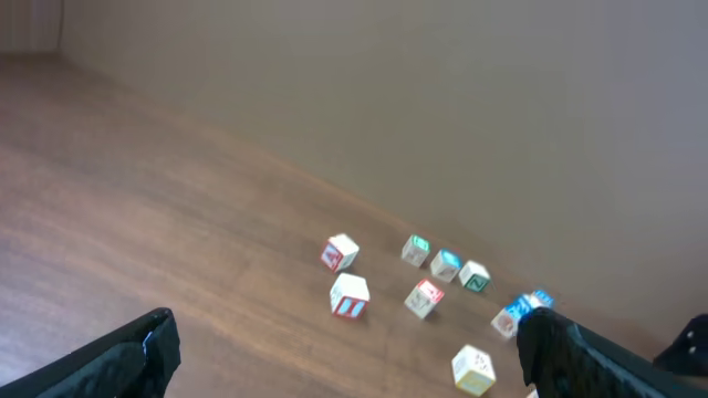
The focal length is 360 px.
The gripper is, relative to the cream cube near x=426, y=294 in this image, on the left.
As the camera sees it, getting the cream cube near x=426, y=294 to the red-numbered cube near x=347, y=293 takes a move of 9.1 cm to the left, 1.8 cm up and 6.2 cm back.
